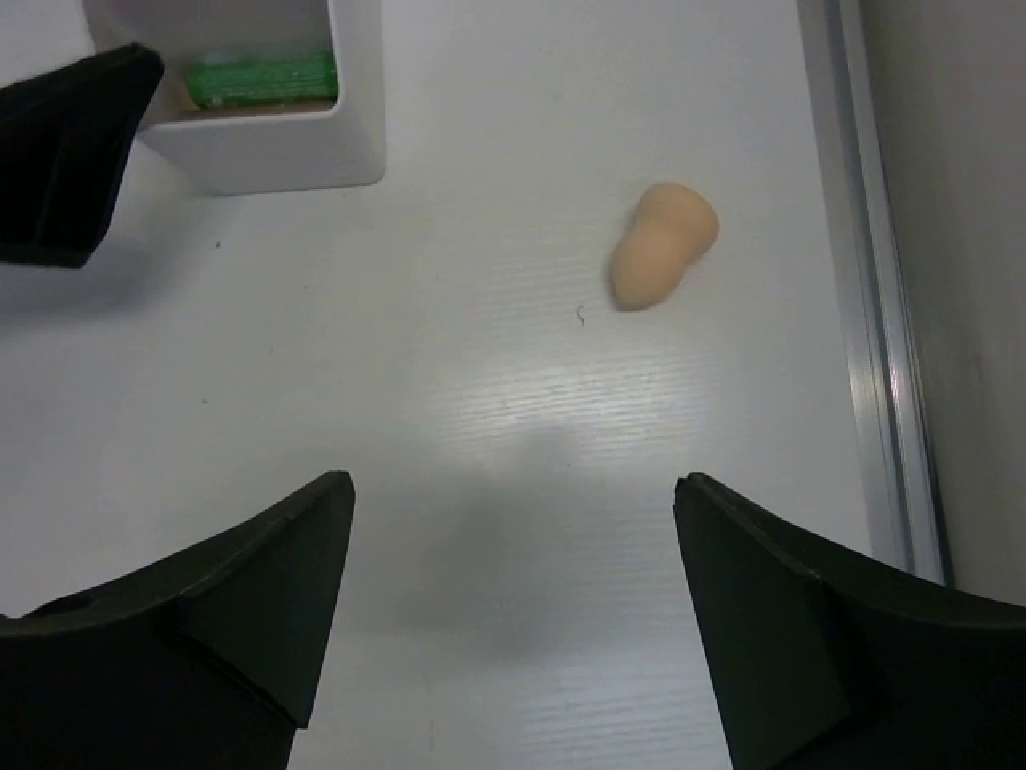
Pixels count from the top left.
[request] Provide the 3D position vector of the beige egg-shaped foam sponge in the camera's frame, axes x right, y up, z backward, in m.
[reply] 0.066, 0.072, -0.275
